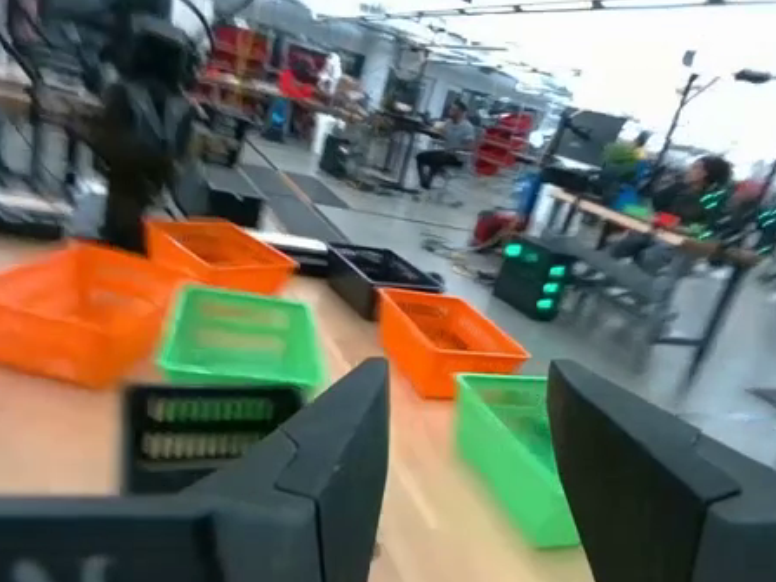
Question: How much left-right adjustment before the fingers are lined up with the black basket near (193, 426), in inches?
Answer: I'd say 5.8 in left.

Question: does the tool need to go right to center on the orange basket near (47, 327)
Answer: No

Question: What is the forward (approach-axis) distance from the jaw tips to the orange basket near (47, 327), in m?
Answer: 0.260 m in the pointing direction.

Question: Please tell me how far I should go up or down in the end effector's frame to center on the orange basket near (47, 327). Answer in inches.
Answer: Shift 3.9 in down.

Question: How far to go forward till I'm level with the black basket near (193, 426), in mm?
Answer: Approximately 202 mm.

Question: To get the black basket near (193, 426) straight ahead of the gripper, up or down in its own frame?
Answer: The gripper should go down.

